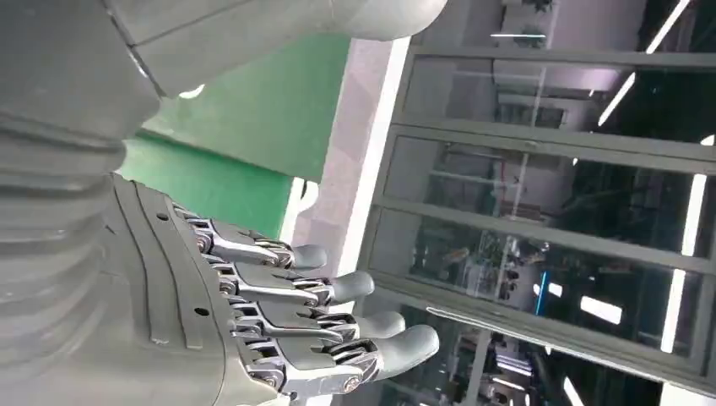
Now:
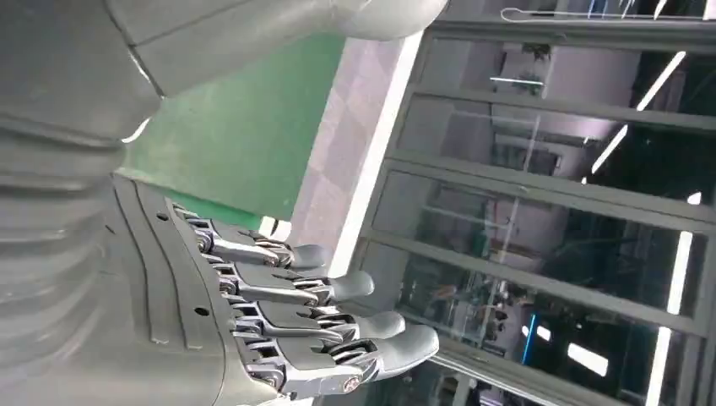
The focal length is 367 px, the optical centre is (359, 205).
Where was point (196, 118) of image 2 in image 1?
[229, 78]
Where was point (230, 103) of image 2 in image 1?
[259, 62]
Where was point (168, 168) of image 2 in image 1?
[209, 129]
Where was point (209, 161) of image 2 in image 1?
[244, 122]
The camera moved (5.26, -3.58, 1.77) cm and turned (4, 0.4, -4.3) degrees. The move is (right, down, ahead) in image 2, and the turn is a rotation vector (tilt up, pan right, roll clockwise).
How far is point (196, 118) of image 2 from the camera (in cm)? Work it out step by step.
Same point in image 1: (229, 78)
Lens distortion: small
Corrected for the turn = (229, 78) rotated by (-4, -0.4, 4.3) degrees = (238, 97)
Shift in x = 238 − 196 = 42 px
Pixels from centre = 238 − 359 = -121 px
Depth = (focal length × move right − pixels from centre × move ahead) ÷ shift = (367 × 5.26 − (-121) × 1.77) ÷ 42 = (1930.42 − (-214.17)) ÷ 42 = 2144.59 ÷ 42 = 51.1 cm
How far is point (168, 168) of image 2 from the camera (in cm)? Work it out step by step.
Same point in image 1: (209, 129)
Lens distortion: small
Corrected for the turn = (209, 129) rotated by (-4, -0.4, 4.3) degrees = (213, 144)
Shift in x = 213 − 168 = 45 px
Pixels from centre = 213 − 359 = -146 px
Depth = (focal length × move right − pixels from centre × move ahead) ÷ shift = (367 × 5.26 − (-146) × 1.77) ÷ 45 = (1930.42 − (-258.42)) ÷ 45 = 2188.84 ÷ 45 = 48.6 cm
